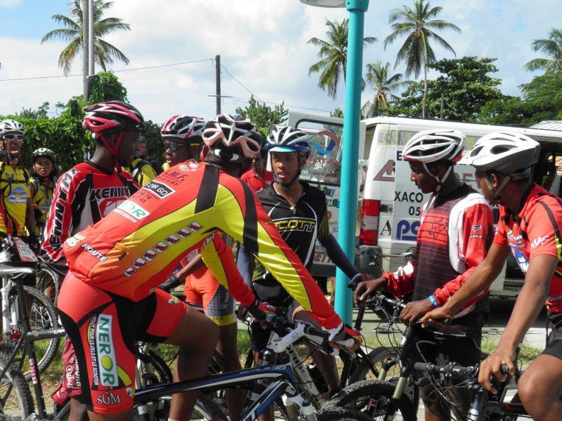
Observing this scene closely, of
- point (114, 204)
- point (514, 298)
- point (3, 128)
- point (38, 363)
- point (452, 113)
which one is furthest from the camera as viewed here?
point (452, 113)

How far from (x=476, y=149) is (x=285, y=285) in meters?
1.25

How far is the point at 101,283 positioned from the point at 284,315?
960 mm

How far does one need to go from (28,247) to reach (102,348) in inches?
116

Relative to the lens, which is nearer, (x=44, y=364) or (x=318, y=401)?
(x=318, y=401)

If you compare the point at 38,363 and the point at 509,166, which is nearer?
the point at 509,166

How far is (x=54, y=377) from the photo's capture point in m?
5.27

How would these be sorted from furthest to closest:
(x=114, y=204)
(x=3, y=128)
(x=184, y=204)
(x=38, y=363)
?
(x=3, y=128) → (x=38, y=363) → (x=114, y=204) → (x=184, y=204)

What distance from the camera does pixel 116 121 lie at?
11.5 ft

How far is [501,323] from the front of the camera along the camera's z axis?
808cm

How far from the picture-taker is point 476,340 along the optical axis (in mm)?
3441

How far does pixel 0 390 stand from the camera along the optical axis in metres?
3.88

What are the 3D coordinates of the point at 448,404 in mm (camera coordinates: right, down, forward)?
(906, 1047, 3213)

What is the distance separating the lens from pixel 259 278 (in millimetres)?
3869

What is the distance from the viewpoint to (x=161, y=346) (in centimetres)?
517

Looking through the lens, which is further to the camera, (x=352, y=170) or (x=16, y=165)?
(x=16, y=165)

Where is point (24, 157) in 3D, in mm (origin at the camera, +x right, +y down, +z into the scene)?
(-6285, -1310, 14586)

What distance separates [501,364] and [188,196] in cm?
148

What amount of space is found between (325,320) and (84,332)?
3.43ft

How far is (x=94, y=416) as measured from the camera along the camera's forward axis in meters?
2.54

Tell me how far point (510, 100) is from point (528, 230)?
95.7 ft

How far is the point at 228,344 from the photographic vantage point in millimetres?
4008

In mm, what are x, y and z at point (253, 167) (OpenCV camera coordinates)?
(-263, -415, 5746)
